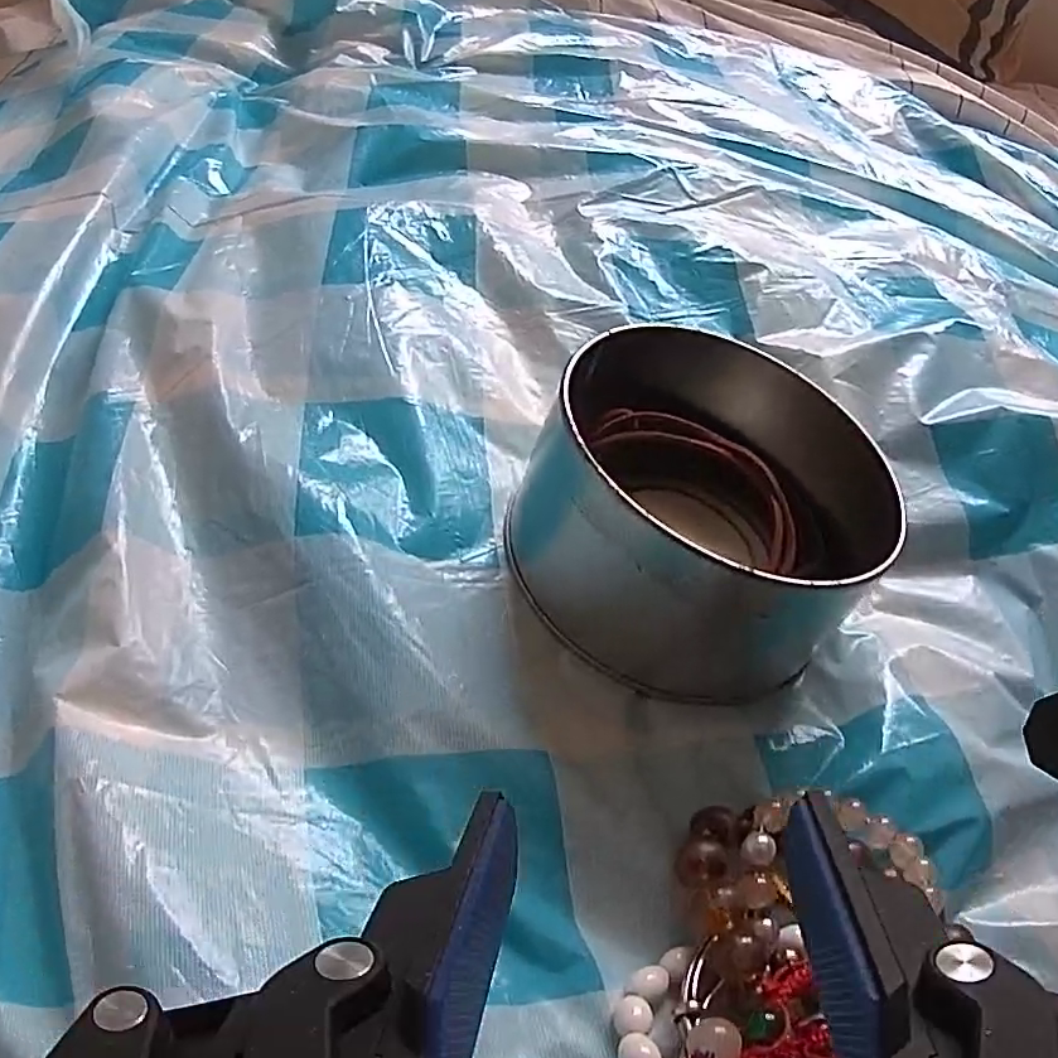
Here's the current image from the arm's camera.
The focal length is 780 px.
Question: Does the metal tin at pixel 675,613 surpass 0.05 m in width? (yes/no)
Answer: Yes.

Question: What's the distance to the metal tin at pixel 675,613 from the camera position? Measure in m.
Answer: 0.177 m.

